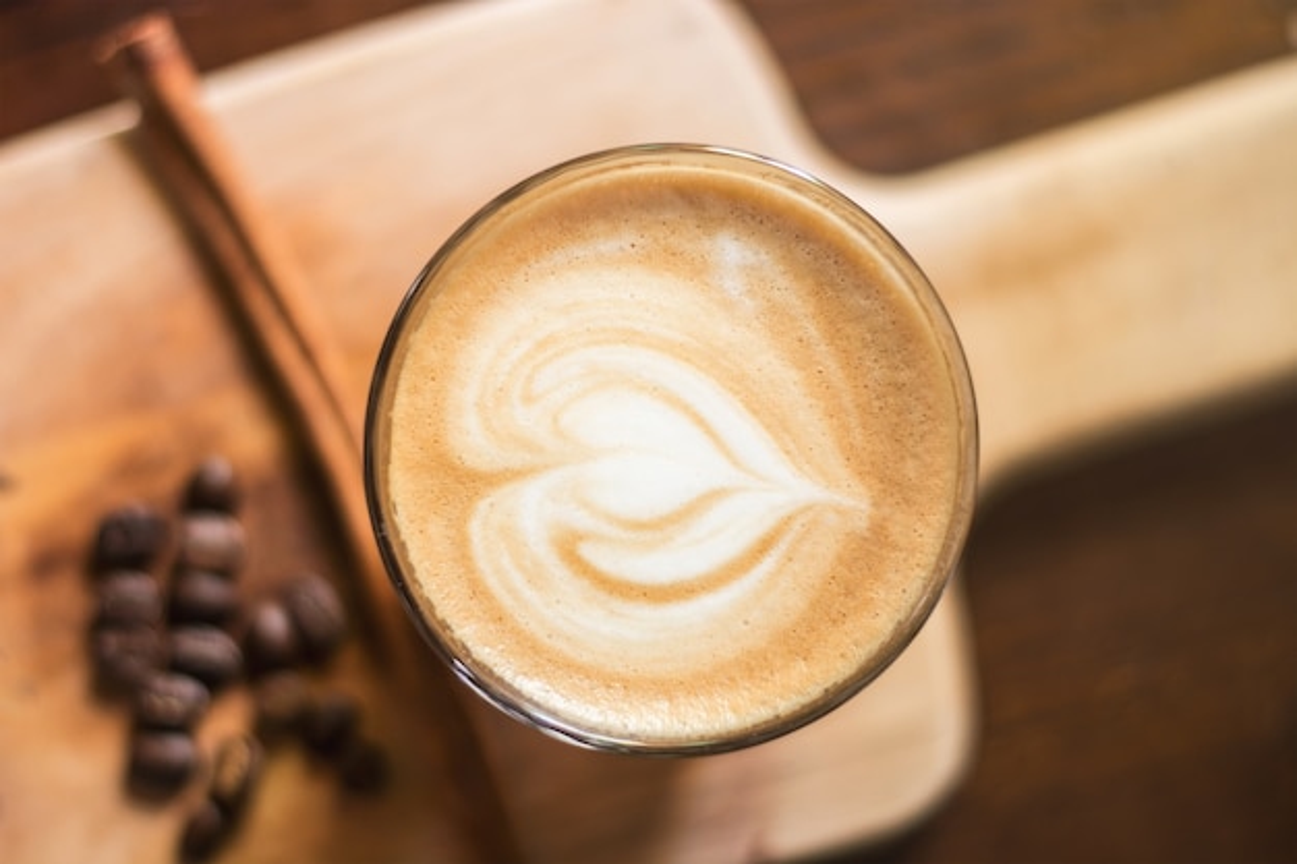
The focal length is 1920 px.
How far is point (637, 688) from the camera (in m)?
0.247
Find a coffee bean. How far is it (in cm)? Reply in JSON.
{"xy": [315, 616], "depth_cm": 28.7}
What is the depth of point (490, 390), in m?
0.249
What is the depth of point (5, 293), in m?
0.291
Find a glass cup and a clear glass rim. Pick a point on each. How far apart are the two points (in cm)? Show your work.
Glass cup: pixel (672, 448), depth ≈ 24.9 cm
Clear glass rim: pixel (952, 529), depth ≈ 24.8 cm
Gap in the image plane ≈ 3.8 cm
Depth gap = 24.9 − 24.8 = 0.1 cm
Straight-line distance = √(gap in the image plane² + depth gap²) = √(3.8² + 0.1²) = 3.8 cm
